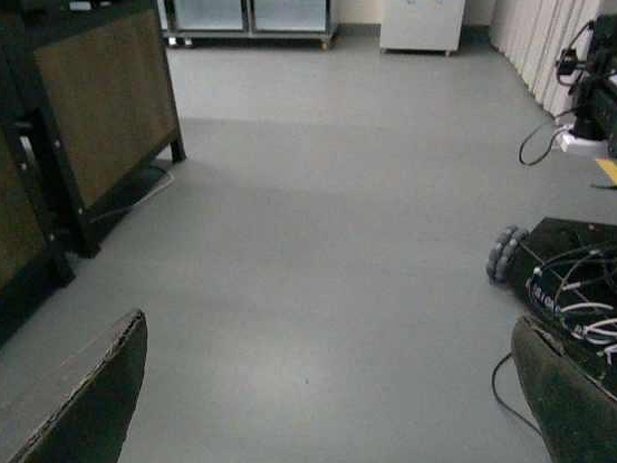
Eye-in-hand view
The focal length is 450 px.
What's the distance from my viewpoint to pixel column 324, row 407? 0.824 meters
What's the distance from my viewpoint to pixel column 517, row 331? 0.101 meters
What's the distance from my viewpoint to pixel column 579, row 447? 0.081 meters
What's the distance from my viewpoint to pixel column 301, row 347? 0.945 meters
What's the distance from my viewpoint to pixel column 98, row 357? 0.079 meters
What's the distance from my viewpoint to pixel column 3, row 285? 0.961 meters
